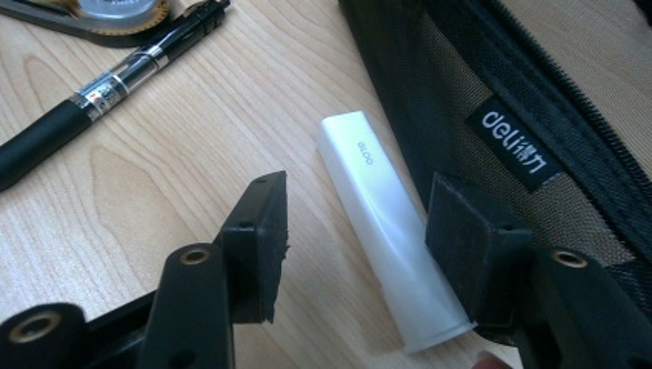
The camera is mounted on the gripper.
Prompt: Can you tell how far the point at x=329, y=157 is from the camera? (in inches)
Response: Around 5.3in.

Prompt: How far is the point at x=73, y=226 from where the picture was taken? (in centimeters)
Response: Around 11.7cm.

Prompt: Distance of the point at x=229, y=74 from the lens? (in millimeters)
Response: Around 162mm.

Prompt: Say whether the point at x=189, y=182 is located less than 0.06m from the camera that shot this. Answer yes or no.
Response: No.

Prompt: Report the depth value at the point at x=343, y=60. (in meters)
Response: Around 0.180m.

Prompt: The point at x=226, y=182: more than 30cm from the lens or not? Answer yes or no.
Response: No.

